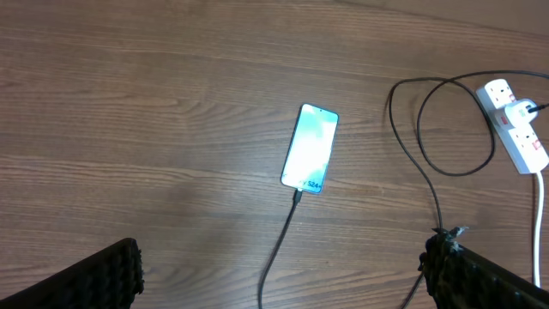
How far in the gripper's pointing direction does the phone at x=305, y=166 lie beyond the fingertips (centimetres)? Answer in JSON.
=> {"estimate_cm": 37.4}
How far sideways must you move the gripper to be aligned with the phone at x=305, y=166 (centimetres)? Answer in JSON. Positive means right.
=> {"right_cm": 5.5}
